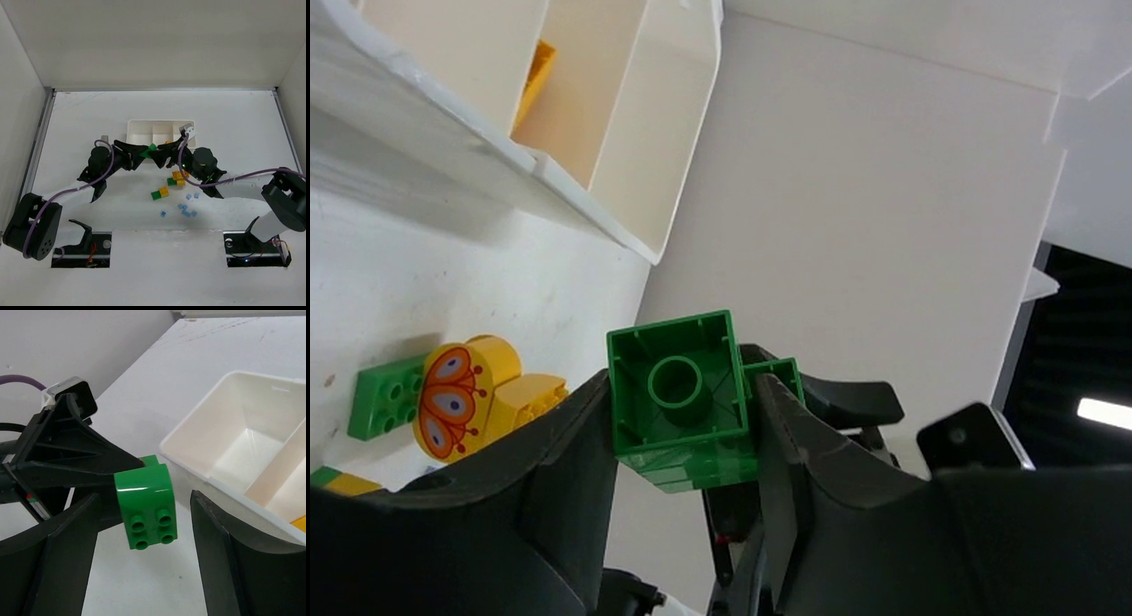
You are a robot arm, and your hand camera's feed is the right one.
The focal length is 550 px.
Which lies at a shorter distance from the camera: point (733,199) or point (368,364)?
[A] point (733,199)
[B] point (368,364)
B
Give me the range from the camera to point (970,406).
[A] 0.182 m
[B] 0.273 m
[C] 0.122 m
[D] 0.409 m
B
Looking at this photo, what's the depth of point (819,99)?
[A] 4.348 m
[B] 2.487 m
[C] 0.813 m
[D] 1.422 m
C
